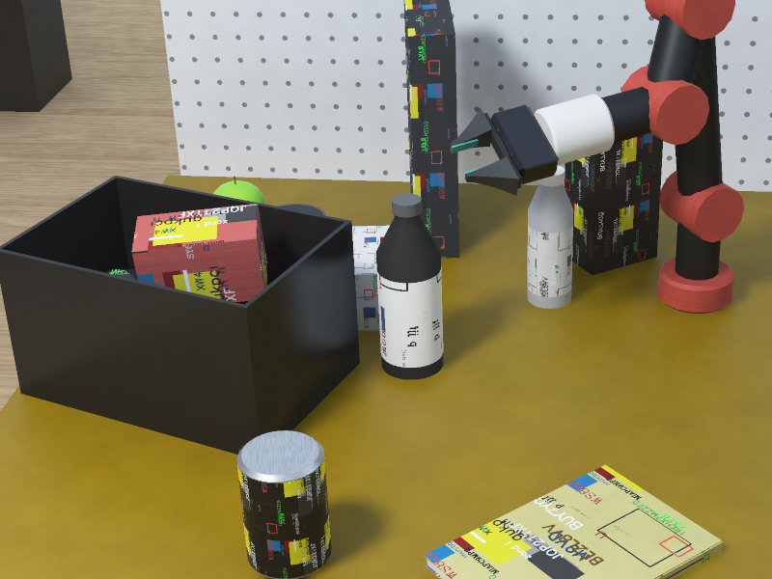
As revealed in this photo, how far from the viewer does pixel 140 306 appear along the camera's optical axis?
138.7 centimetres

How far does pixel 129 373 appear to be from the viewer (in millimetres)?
1437

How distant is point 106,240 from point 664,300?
629mm

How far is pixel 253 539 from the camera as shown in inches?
48.56

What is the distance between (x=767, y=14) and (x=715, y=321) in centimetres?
49.6

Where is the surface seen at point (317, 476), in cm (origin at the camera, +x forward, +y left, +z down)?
(120.9, 5.8, 15.6)

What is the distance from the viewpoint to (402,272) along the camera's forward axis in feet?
4.80

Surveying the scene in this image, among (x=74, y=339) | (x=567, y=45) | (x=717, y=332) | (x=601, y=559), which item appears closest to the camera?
(x=601, y=559)

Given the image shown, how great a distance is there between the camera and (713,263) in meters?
1.61

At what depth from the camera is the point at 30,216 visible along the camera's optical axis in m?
3.81

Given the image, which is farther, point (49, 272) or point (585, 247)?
point (585, 247)

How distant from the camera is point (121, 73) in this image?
15.631 ft

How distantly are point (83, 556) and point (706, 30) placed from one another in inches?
31.24

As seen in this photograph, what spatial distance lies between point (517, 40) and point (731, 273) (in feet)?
1.63

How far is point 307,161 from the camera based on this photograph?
208.3 centimetres

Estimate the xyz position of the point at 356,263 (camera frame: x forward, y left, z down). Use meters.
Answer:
(1.606, 0.033, -0.028)

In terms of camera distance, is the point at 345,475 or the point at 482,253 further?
the point at 482,253
